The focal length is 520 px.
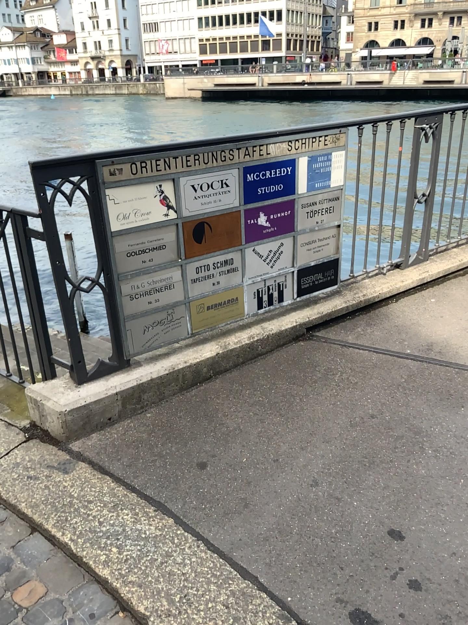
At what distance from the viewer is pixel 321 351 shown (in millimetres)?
2879

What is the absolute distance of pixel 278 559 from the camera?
5.62ft

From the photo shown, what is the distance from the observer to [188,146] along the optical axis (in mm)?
2326

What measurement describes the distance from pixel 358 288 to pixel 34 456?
2.08 metres

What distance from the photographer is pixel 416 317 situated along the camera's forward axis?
316cm

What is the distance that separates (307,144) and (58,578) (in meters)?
2.20

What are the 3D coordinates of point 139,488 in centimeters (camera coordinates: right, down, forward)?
(-37, 72, 206)

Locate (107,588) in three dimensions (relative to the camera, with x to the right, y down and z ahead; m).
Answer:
(-0.41, 0.92, 1.70)

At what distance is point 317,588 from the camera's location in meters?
1.61

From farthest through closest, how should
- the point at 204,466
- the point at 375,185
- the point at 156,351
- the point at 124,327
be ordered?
the point at 375,185
the point at 156,351
the point at 124,327
the point at 204,466

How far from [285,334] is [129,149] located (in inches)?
52.3

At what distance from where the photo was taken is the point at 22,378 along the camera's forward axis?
107 inches

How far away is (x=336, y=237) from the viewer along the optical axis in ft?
9.94

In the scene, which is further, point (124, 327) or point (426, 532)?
point (124, 327)

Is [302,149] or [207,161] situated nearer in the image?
[207,161]

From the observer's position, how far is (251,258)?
2.71 m

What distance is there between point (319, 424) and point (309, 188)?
124 cm

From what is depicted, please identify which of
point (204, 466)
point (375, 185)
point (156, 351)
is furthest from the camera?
point (375, 185)

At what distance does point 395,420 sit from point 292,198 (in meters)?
1.22

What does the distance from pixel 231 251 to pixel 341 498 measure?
128 cm

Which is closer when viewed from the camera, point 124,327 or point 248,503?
point 248,503

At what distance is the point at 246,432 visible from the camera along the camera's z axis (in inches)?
91.5

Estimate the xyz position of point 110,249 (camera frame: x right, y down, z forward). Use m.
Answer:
(-0.53, -0.24, 2.25)
